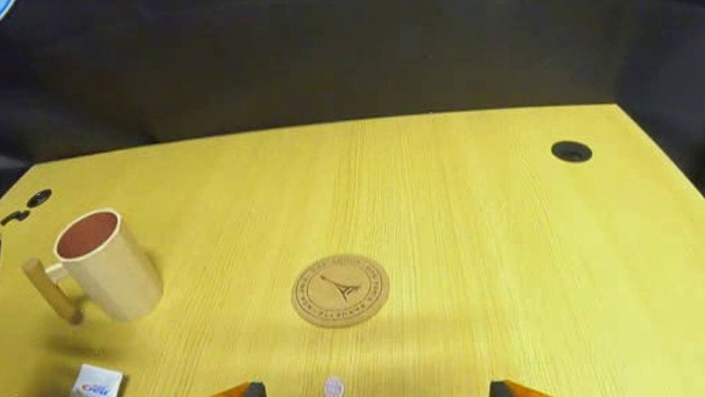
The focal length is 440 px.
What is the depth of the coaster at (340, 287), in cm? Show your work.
Real size ≈ 8.8 cm
Edge pixels: (292, 291), (389, 291)
Size in pixels = 389 - 292 = 97 px
Depth = focal length × real size / size in pixels = 440 × 8.8 / 97 = 39.9 cm
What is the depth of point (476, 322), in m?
0.34
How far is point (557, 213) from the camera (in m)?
0.43
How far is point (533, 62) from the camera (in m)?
0.55
